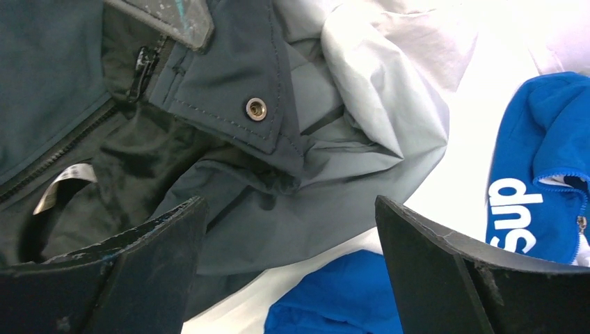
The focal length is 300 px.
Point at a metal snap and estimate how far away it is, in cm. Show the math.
Position in the image: (256, 107)
Edges: (256, 98), (256, 121)
Apparent size = 121 - 98 = 23 px
Actual size ≈ 1.1 cm
Depth = focal length × actual size / apparent size = 300 × 1.1 / 23 = 14.3 cm
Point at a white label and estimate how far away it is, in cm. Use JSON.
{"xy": [80, 171], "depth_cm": 20.1}
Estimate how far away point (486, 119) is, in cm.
39.2
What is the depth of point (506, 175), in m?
0.36
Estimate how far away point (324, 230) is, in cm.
24.4
